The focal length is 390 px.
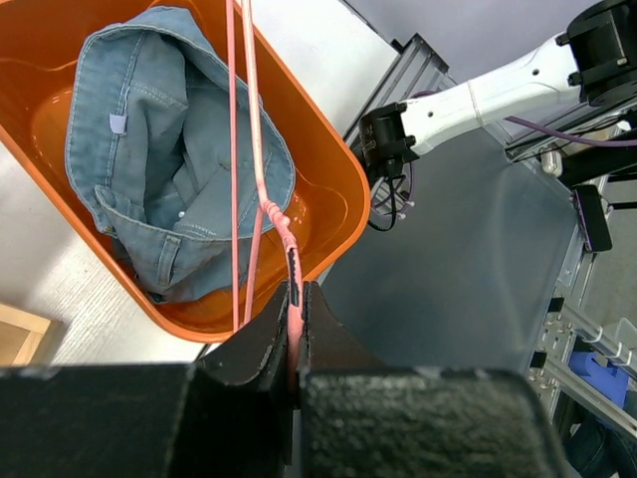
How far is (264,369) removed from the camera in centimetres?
7.0

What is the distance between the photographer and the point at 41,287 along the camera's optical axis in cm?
46.3

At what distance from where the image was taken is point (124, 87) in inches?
14.11

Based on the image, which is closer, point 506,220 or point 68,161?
point 68,161

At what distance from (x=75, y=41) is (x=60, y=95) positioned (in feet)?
0.25

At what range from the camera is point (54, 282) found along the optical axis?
46.9 cm

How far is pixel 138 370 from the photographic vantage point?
3.4 centimetres

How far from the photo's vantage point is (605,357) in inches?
30.61

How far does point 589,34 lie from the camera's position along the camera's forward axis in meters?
0.40

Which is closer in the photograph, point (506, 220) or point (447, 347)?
point (447, 347)

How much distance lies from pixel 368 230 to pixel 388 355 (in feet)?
0.66

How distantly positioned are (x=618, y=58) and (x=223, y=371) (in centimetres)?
49.3

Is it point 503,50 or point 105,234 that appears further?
point 503,50

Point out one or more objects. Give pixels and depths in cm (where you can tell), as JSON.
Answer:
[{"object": "skirt", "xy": [170, 149], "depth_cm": 44.9}, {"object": "wire", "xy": [261, 183]}]

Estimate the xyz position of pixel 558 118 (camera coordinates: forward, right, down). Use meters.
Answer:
(0.707, 0.443, -0.229)

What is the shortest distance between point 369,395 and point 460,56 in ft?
2.79

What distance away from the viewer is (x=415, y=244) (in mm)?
674

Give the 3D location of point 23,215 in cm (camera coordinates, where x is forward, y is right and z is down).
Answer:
(47.0, -35.6, -3.4)
